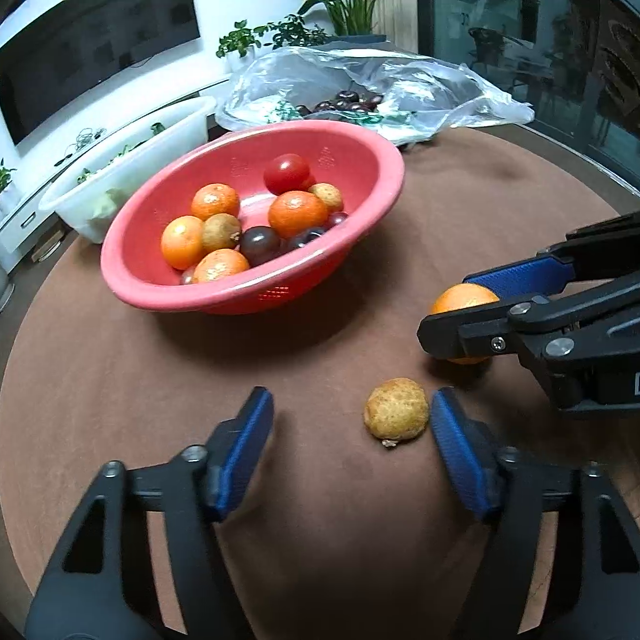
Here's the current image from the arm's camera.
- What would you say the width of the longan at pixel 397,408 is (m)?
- 0.028 m
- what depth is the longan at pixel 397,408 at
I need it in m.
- 0.112 m
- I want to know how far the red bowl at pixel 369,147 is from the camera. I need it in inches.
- 6.8 in
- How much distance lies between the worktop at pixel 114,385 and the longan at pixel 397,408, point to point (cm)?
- 17.1 cm
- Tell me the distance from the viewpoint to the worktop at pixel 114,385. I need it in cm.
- 14.6 cm
